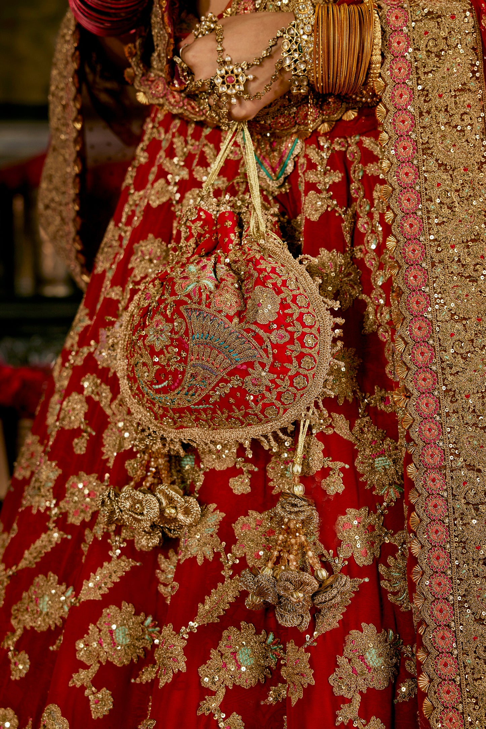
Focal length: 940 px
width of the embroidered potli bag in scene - 15.6 cm
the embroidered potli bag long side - 36.0 cm
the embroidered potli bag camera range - 69.0 cm
